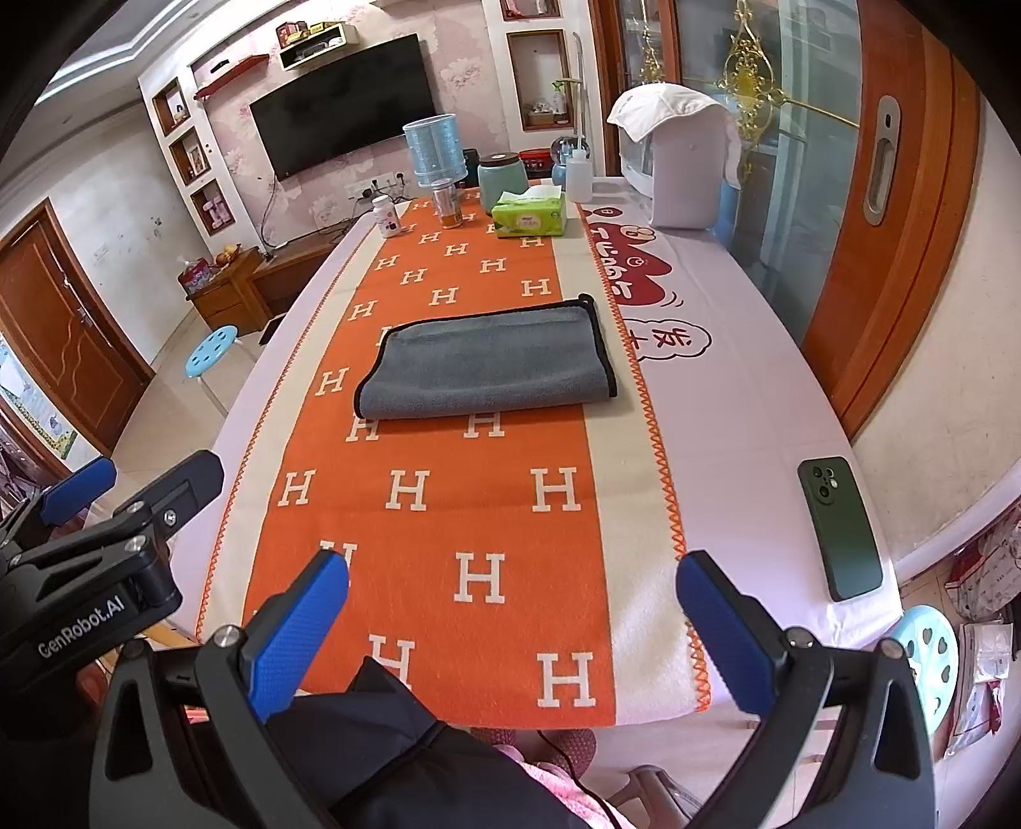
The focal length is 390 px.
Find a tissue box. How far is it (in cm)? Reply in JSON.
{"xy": [536, 211], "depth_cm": 63.9}
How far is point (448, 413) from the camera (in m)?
0.428
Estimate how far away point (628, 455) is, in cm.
37.5
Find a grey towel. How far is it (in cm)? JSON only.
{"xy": [544, 355], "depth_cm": 46.0}
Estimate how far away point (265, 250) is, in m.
2.126
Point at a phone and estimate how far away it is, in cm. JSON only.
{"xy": [845, 505], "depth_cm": 28.6}
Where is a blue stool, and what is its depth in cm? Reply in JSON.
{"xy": [214, 346], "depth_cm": 127.4}
